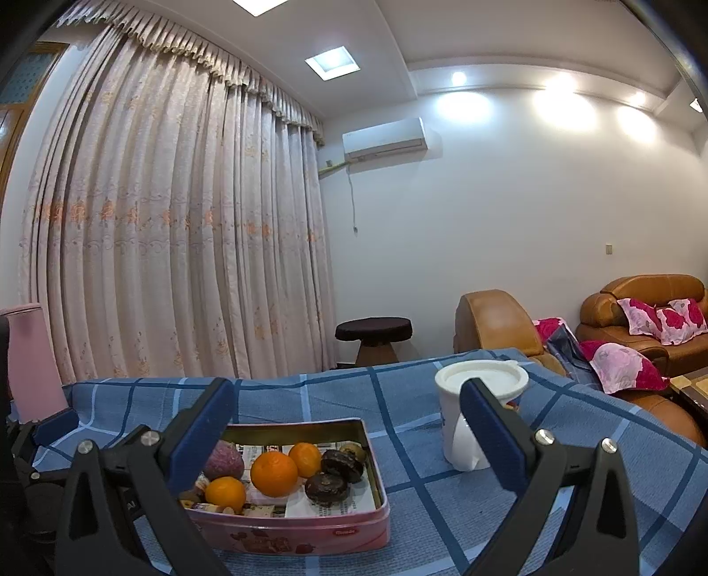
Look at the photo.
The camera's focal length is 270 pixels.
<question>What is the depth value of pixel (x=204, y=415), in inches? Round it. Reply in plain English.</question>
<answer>Along the camera's viewing axis, pixel (x=204, y=415) is 3 in out.</answer>
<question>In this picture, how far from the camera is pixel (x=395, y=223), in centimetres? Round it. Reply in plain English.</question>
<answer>From the lens, pixel (x=395, y=223) is about 245 cm away.</answer>
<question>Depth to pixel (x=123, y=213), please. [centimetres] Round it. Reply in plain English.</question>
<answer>From the lens, pixel (x=123, y=213) is about 89 cm away.</answer>
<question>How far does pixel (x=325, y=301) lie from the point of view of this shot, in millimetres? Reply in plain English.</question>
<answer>The range from the camera to pixel (x=325, y=301) is 2565 mm.</answer>
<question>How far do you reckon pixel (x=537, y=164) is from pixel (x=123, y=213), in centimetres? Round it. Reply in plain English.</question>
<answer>A string stretched from pixel (x=537, y=164) to pixel (x=123, y=213) would measure 305 cm.</answer>
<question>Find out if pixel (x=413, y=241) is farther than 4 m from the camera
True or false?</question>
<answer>false</answer>
